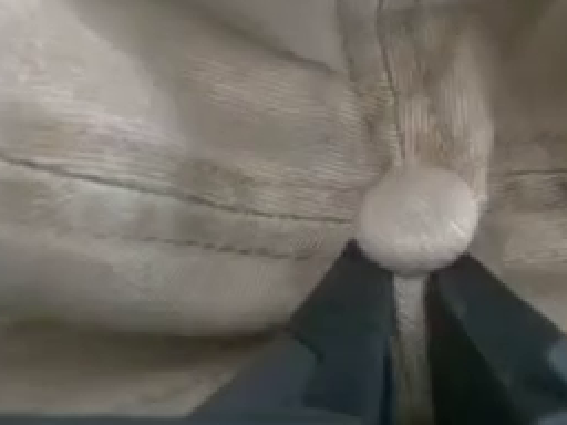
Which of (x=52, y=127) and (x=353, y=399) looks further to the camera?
(x=52, y=127)

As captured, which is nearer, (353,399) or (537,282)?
(353,399)

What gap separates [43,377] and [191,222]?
3.3 centimetres

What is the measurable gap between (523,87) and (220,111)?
0.150 ft

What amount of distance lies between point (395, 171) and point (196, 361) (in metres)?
0.042

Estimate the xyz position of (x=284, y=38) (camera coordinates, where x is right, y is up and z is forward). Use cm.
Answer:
(0.0, 2.5, 10.2)

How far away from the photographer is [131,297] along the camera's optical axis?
105 millimetres

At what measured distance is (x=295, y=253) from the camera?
0.107 meters

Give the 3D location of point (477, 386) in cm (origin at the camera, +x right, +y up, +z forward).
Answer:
(2.0, -1.7, 7.3)

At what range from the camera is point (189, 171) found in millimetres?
104

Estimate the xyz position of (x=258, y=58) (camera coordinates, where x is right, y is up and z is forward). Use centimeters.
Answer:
(-0.4, 2.2, 10.4)

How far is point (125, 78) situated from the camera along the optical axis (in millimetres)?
103

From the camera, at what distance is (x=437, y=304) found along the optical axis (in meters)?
0.087

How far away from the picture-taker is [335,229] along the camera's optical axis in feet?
0.349

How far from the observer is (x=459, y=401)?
80 mm

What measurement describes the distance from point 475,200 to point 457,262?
0.035 feet

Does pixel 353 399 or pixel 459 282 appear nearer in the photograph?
pixel 353 399

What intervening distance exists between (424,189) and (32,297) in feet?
0.188

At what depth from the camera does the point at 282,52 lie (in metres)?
0.104

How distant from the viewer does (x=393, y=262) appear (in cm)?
9.6
